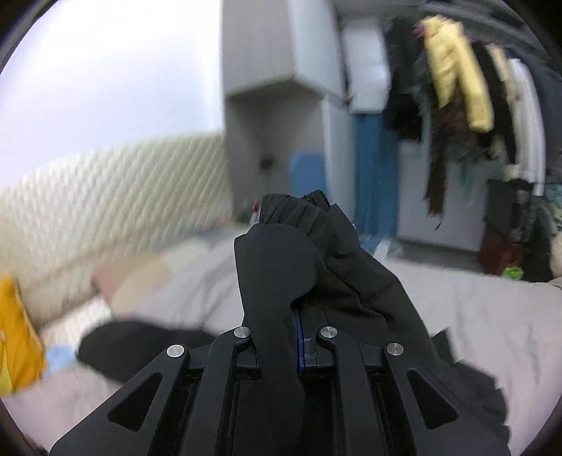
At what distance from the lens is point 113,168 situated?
0.620m

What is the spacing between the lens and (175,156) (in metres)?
0.843

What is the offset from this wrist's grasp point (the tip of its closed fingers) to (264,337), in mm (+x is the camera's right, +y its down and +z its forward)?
(-7, 3, -53)

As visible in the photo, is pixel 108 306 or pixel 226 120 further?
pixel 226 120

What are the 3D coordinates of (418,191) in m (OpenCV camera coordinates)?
(1.305, -0.409, 1.703)

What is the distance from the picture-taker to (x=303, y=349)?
7.4 cm

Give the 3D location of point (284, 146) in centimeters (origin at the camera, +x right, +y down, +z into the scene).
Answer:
(3.1, -58.0, 133.9)

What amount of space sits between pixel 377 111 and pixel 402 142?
0.365 metres

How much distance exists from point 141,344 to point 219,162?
95.7 centimetres

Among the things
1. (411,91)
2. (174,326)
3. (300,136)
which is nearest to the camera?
(174,326)

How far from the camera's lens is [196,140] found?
36.47 inches

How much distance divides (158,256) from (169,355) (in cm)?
69.6

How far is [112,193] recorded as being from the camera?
63.2 centimetres

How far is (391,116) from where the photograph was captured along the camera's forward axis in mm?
1256

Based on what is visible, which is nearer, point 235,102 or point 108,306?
point 108,306

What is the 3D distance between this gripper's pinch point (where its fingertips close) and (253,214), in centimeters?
125.9

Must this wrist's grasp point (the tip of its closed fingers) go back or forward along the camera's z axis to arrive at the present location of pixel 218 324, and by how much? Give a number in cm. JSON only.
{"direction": "forward", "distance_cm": 35.3}

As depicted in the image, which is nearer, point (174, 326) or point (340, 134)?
point (174, 326)

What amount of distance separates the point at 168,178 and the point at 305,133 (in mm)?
845

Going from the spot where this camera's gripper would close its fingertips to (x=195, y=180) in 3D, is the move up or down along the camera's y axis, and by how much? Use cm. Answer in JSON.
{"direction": "up", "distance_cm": 29.4}

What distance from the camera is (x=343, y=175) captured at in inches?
60.41

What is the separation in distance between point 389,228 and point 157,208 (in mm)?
1923

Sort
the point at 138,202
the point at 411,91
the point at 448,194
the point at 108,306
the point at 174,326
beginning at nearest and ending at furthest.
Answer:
the point at 174,326, the point at 108,306, the point at 138,202, the point at 411,91, the point at 448,194

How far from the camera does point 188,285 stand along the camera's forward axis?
0.547 m

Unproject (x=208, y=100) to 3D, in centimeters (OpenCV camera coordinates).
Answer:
(-40.9, -77.9, 102.7)

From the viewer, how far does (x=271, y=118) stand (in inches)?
51.13

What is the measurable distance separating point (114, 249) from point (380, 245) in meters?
1.307
